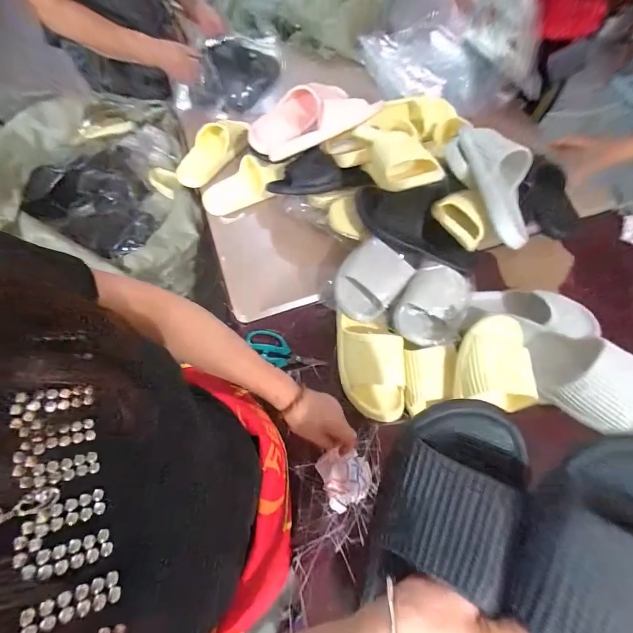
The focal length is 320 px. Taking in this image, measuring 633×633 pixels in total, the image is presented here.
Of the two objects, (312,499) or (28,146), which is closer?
(312,499)

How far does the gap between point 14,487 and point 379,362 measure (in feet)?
1.453

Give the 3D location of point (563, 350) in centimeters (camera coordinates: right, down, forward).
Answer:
(38.3, 5.2, 48.7)

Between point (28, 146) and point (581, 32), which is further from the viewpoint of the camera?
point (28, 146)

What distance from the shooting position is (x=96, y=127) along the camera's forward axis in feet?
3.396

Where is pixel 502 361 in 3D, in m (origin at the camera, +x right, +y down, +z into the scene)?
(0.294, 0.070, 0.496)

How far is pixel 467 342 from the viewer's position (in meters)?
0.495

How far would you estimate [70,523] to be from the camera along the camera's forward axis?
149 millimetres

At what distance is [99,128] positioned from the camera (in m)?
1.038

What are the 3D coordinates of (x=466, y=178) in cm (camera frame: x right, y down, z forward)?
(27.1, -25.0, 56.5)

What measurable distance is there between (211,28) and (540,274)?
1237mm

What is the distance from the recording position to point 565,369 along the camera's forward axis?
0.474 m

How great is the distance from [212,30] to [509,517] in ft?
4.698

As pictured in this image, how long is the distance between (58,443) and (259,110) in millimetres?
882

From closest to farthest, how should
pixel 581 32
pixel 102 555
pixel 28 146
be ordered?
pixel 102 555, pixel 581 32, pixel 28 146

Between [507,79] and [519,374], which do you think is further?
[507,79]

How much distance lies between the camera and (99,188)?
3.158 feet

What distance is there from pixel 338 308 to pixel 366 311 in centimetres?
5.1

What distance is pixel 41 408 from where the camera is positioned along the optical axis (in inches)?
6.32

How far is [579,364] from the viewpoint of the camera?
46.2cm

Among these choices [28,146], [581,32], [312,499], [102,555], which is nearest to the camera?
[102,555]

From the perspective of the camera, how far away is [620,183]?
684mm

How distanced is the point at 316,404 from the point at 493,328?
30.3 cm
